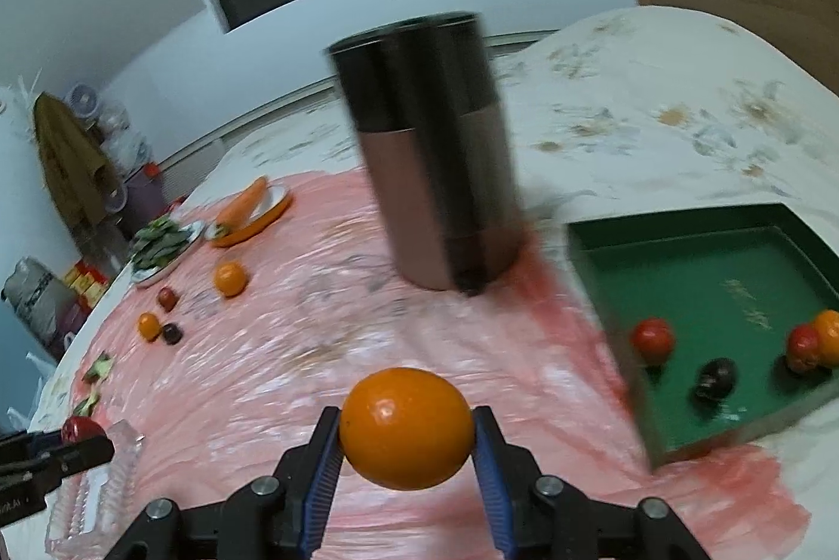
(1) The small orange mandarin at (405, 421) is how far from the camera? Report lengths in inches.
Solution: Approximately 3.8 in.
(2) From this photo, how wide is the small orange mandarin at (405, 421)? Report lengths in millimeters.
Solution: Approximately 40 mm.
